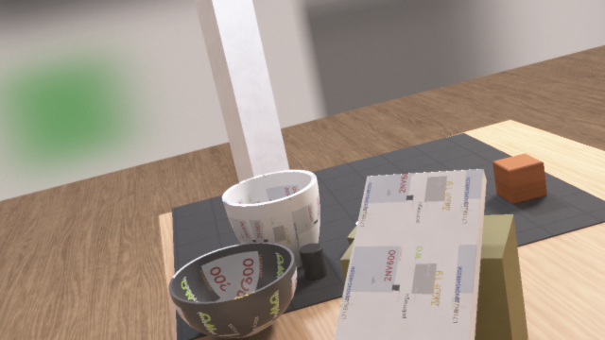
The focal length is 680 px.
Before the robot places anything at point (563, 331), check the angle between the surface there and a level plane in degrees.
0
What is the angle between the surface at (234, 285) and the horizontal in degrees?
51
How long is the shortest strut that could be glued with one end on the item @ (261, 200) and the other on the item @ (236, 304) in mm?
26
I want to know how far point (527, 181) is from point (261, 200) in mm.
276
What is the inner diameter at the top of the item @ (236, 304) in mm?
102
